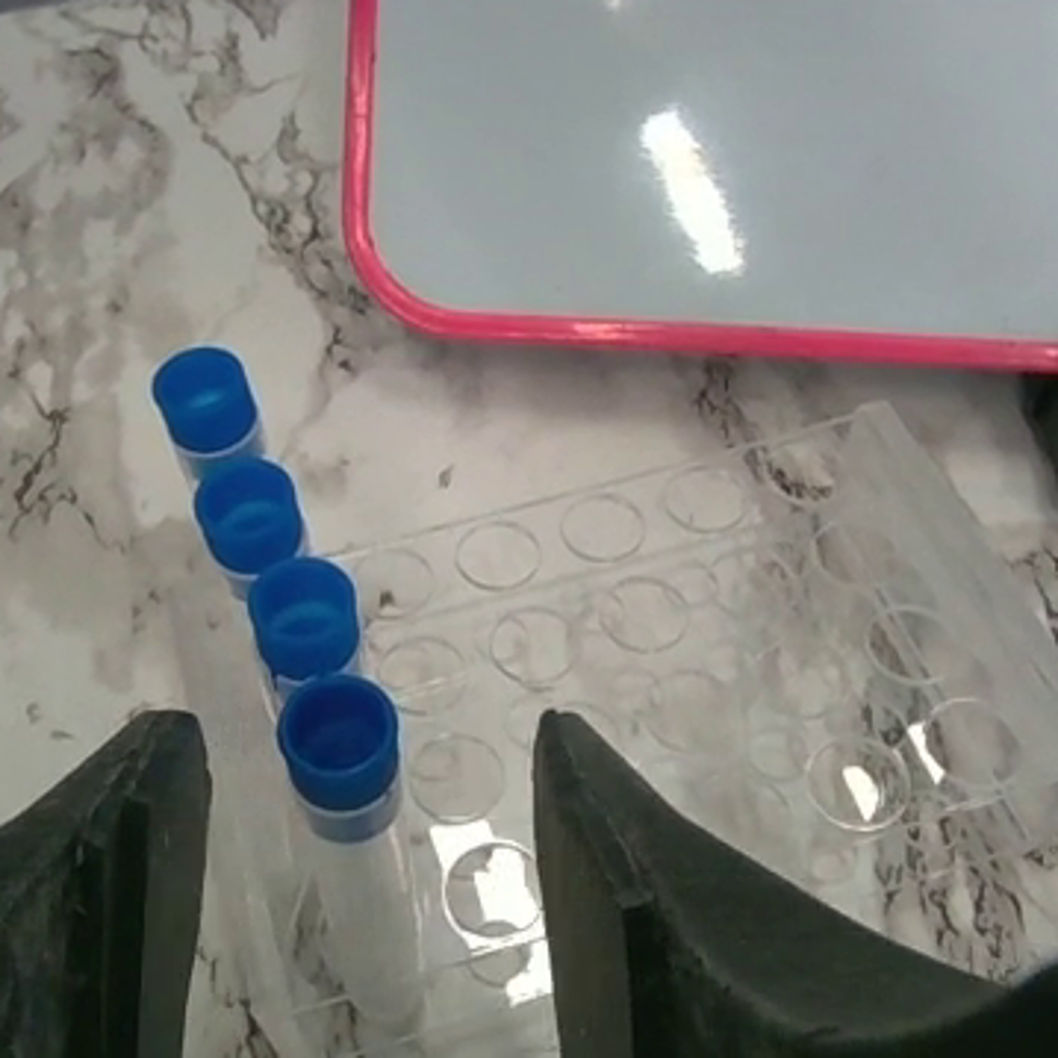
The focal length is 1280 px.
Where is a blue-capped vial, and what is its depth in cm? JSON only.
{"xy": [305, 599], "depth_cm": 15.2}
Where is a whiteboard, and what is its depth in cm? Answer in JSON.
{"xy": [823, 110], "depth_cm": 24.7}
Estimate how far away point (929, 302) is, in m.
0.249
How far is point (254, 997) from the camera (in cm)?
20.9
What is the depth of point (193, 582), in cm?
25.9
